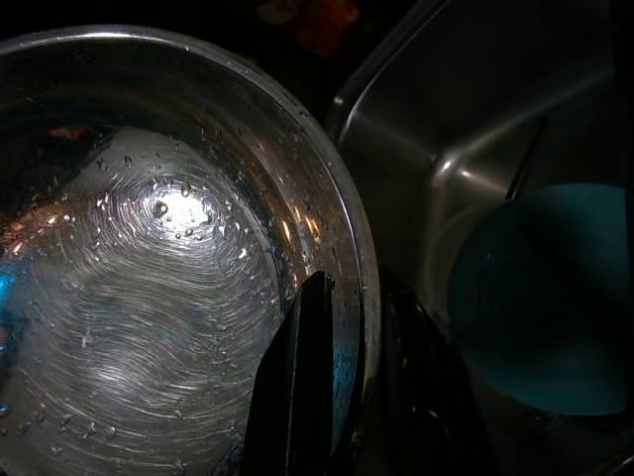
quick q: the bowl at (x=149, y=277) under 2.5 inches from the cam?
nope
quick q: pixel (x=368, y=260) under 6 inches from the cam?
yep
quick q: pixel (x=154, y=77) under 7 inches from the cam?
yep
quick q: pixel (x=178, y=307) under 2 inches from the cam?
nope
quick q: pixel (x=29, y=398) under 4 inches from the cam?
nope
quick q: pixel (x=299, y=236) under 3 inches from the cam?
nope
